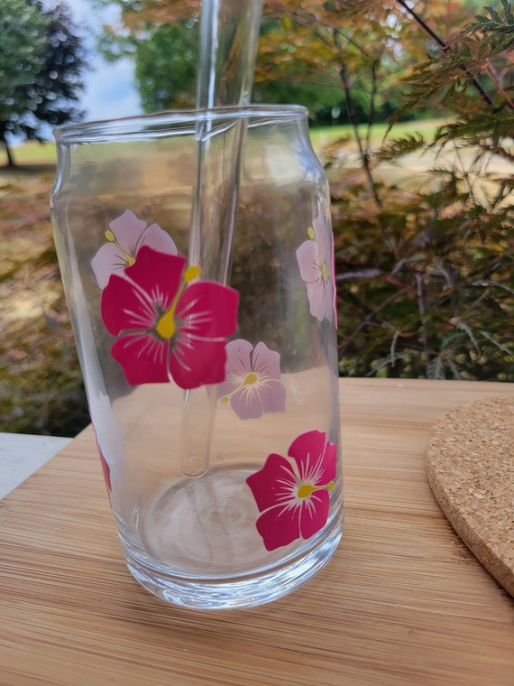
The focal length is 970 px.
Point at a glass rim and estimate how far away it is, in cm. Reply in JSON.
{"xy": [169, 122], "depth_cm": 23.9}
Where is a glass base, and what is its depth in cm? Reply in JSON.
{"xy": [217, 546], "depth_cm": 26.5}
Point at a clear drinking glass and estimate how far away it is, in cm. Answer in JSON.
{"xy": [206, 344], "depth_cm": 24.4}
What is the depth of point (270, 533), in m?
0.262
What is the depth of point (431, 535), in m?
0.288
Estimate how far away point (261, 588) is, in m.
0.263
